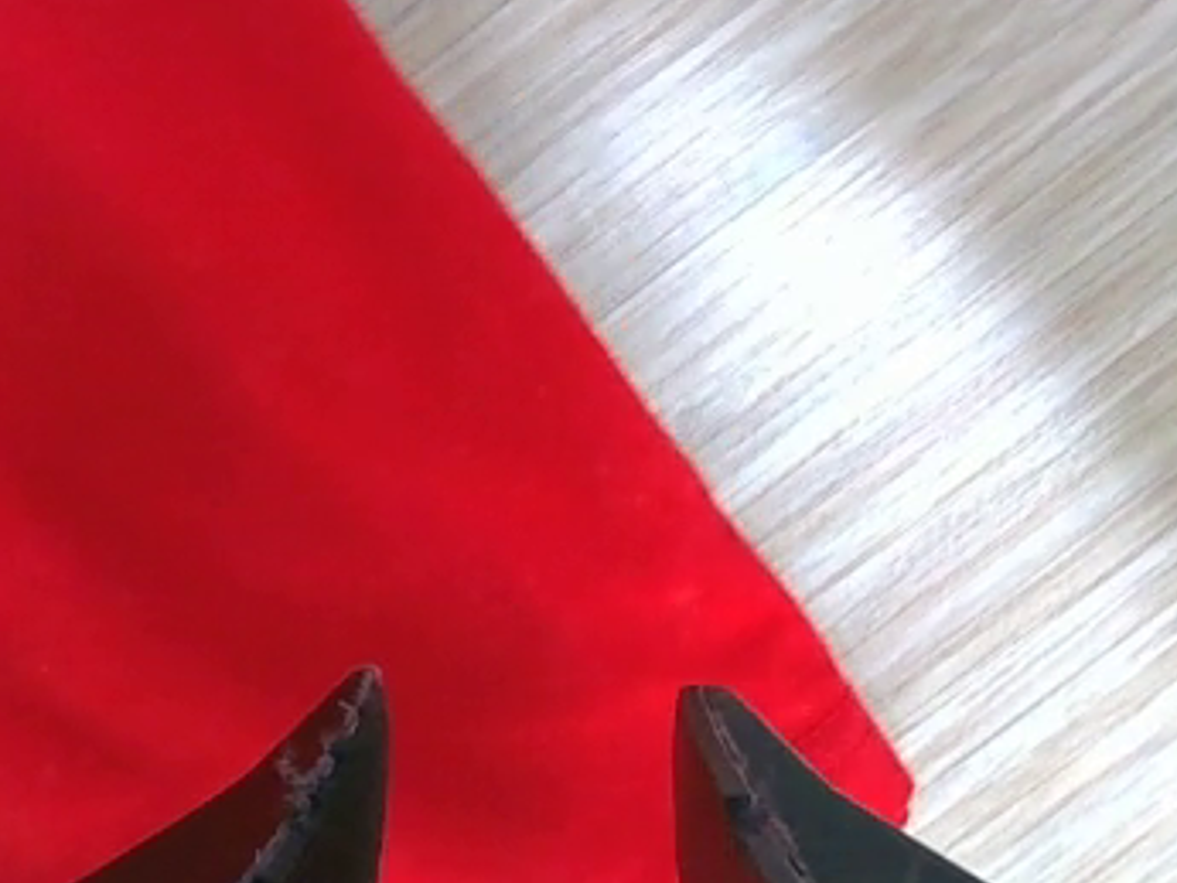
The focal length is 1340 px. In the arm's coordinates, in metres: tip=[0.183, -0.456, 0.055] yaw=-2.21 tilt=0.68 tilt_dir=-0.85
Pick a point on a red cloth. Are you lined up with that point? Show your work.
Red cloth: pixel (15, 363)
Where the gripper would land if it went straight down: (495, 629)
Gap right in the picture ≈ -0.060 m
Gap up in the picture ≈ 0.037 m
Picture right, in the arm's axes = (cos(yaw), sin(yaw)) = (cos(-2.21), sin(-2.21)) = (-0.597, -0.803)
Picture up, in the arm's axes = (-sin(yaw), cos(yaw)) = (0.803, -0.597)
Move = gap right · picture right + gap up · picture up = -0.060 · (-0.597, -0.803) + 0.037 · (0.803, -0.597) = (0.066, 0.026) m
New position = tip + move = (0.183, -0.456) + (0.066, 0.026) = (0.249, -0.430) m
Length of the move = √(0.066² + 0.026²) = 0.071 m
Lined up (within 0.02 m)? 0.071 ≥ 0.02, so no
